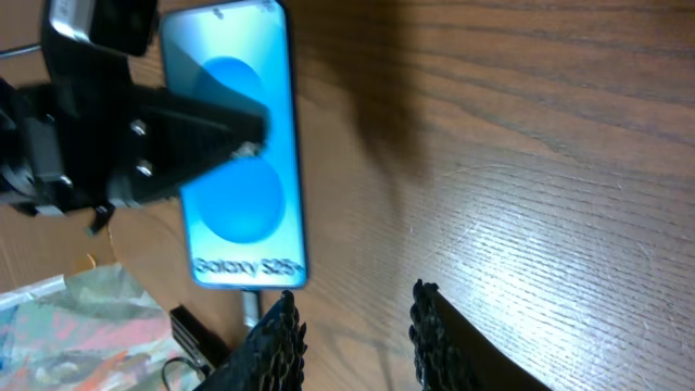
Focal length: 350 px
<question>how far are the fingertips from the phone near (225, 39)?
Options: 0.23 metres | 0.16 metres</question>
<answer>0.16 metres</answer>
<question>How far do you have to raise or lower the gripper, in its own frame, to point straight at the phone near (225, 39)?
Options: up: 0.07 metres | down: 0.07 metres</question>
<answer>up: 0.07 metres</answer>
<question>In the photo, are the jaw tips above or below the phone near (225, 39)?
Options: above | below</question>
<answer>below</answer>
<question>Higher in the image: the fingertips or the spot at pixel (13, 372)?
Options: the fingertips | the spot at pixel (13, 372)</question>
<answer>the fingertips</answer>
